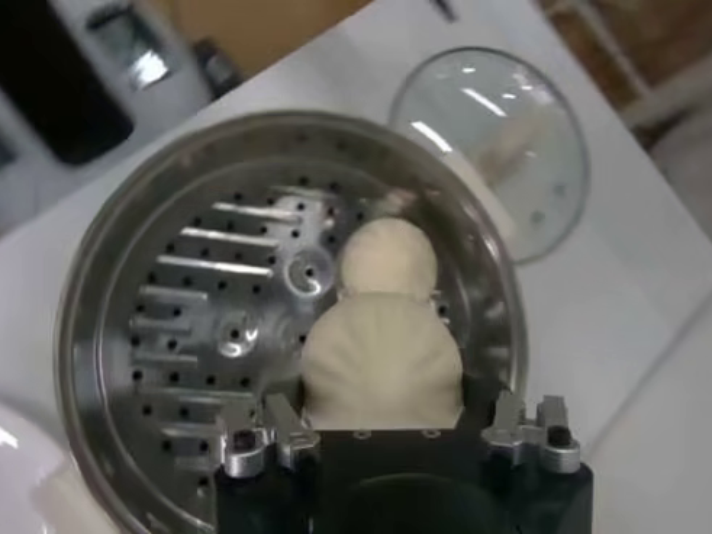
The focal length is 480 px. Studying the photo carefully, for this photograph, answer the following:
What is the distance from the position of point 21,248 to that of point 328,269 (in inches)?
12.31

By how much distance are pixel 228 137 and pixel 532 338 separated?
0.435m

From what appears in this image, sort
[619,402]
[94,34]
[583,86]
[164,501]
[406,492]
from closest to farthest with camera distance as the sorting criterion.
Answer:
[406,492]
[164,501]
[619,402]
[583,86]
[94,34]

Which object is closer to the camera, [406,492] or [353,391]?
[406,492]

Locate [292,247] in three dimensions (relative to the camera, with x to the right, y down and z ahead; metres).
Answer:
(-0.050, -0.015, 0.377)

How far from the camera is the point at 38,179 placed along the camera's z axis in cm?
93.6

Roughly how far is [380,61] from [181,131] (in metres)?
0.259

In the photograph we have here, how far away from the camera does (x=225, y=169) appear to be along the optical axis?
1.201 feet

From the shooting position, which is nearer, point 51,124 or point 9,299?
point 9,299

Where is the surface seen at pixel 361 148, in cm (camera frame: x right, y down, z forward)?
(0.4, -8.6, 35.1)

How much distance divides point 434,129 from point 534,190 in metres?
0.147

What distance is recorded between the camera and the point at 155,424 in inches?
13.09

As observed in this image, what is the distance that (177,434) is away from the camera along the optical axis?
0.335m

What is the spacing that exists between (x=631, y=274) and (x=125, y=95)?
99.6cm

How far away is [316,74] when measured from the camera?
58.0 centimetres

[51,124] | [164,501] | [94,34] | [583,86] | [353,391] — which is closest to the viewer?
[353,391]

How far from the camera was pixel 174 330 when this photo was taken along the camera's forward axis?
1.132 ft

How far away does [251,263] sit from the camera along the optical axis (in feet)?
1.204

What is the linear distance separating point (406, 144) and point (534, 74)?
0.414 m

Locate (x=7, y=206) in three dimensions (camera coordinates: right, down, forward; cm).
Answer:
(-66.9, -11.5, 92.2)

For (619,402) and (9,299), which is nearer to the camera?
(9,299)

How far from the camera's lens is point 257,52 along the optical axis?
1336 mm

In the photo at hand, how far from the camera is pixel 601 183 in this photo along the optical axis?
64.2 centimetres
